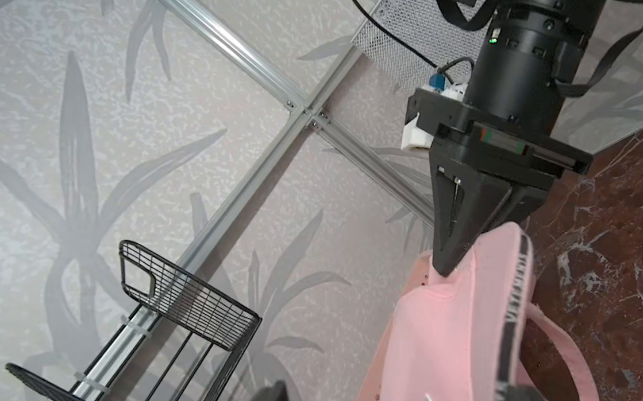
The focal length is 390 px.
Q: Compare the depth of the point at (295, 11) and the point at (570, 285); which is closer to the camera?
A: the point at (570, 285)
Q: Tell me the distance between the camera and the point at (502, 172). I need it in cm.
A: 19.6cm
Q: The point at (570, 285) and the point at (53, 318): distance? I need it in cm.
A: 65.3cm
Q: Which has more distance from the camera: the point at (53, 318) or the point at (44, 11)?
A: the point at (44, 11)
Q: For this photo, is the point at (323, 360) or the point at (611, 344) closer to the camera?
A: the point at (611, 344)
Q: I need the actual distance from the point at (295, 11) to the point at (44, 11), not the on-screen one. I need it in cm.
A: 39.2cm
